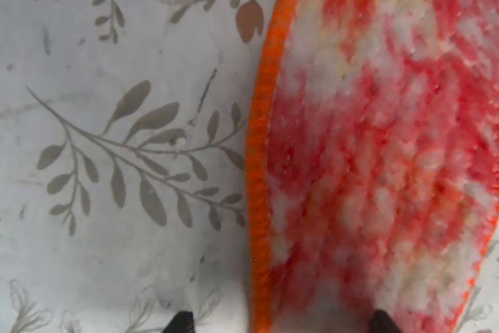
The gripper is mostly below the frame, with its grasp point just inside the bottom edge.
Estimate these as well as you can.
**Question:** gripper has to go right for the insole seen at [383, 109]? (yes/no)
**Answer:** Yes.

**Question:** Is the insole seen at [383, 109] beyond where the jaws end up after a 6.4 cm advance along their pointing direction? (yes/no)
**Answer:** No.

